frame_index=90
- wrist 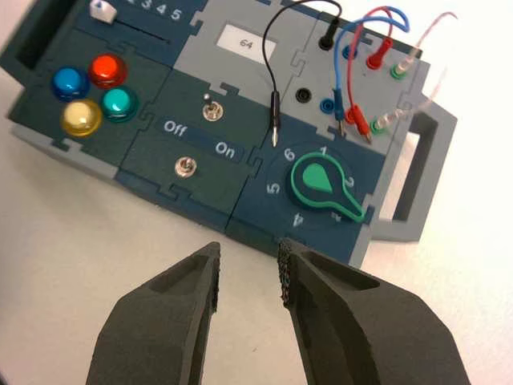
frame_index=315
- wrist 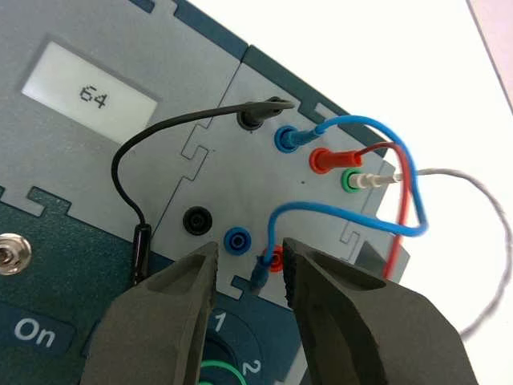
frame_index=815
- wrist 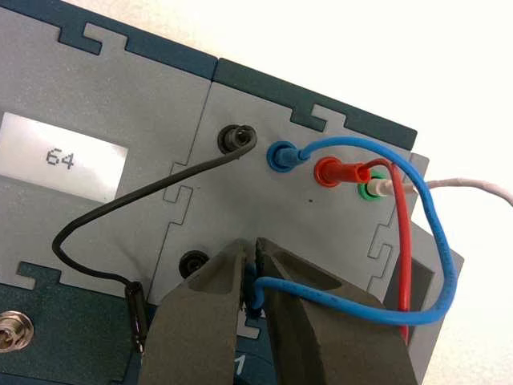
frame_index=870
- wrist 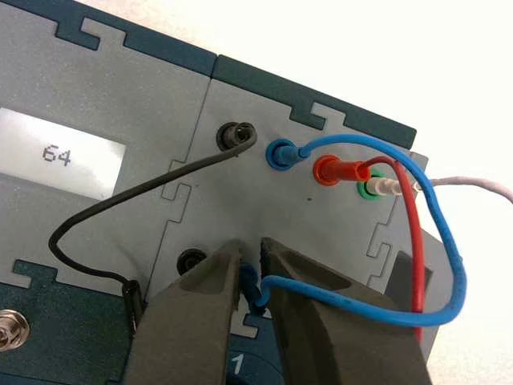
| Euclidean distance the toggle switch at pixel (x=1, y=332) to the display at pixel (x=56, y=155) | 7.4 cm. |
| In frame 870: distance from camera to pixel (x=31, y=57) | 12.5 cm. |
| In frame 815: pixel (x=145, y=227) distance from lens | 14.3 cm. |
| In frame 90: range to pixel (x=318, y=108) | 30.0 cm. |
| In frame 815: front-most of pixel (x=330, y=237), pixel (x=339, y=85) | Pixel (x=330, y=237). |
